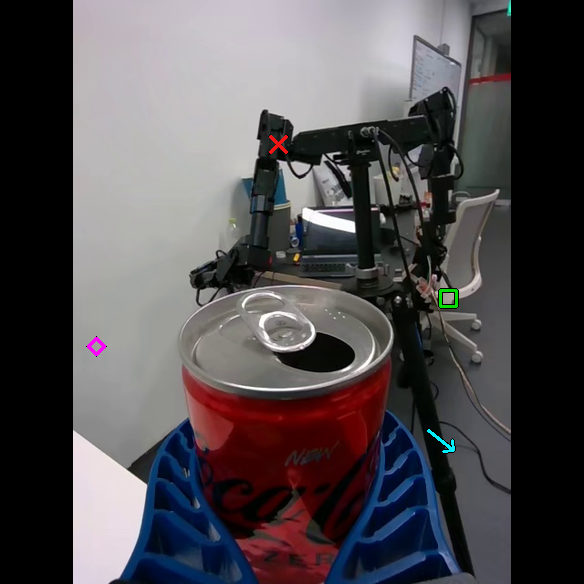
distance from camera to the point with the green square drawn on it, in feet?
about 6.3 ft
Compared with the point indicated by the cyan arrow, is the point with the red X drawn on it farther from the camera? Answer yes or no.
no
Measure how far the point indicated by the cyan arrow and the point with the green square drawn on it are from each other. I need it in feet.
about 2.5 ft
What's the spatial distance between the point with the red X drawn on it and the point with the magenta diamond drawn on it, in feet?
about 3.5 ft
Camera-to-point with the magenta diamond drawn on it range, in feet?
about 4.2 ft
